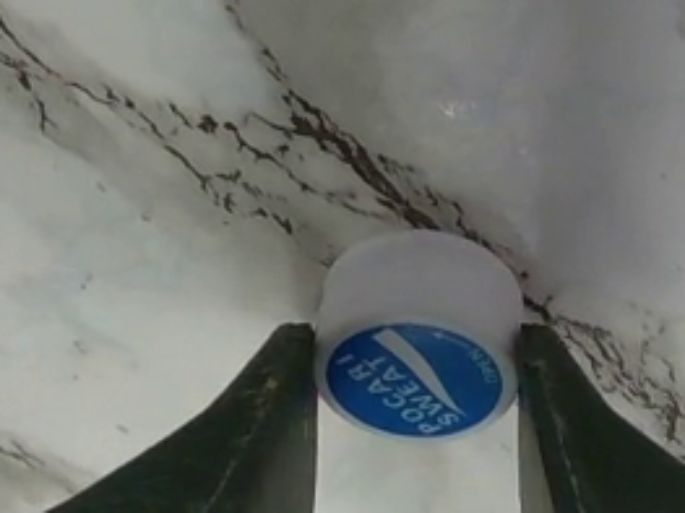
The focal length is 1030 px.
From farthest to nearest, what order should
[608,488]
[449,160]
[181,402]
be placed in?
[181,402] → [449,160] → [608,488]

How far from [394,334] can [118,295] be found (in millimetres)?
48

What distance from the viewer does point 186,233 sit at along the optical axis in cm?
15.0

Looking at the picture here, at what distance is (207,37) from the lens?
0.127 m

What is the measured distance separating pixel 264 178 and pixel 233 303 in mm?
26

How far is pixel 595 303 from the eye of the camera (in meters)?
0.148

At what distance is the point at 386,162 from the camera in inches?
5.36

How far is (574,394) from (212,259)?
6.3cm

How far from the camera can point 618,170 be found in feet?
0.430

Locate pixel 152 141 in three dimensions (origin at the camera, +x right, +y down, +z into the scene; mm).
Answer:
(-25, -15, 140)

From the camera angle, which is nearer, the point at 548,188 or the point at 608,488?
the point at 608,488

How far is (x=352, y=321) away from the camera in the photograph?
0.137 m

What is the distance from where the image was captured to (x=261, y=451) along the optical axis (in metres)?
0.100

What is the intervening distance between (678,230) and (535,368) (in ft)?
0.105

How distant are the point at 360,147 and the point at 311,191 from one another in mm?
11

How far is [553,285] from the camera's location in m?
0.147

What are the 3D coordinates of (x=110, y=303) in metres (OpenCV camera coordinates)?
(-0.035, 0.007, 0.163)

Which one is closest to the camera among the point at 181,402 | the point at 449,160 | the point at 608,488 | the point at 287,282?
the point at 608,488

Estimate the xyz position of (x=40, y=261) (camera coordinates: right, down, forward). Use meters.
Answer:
(-0.045, 0.001, 0.159)

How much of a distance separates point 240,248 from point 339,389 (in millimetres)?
25

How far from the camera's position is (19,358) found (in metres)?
0.176

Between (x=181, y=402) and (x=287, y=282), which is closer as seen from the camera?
(x=287, y=282)
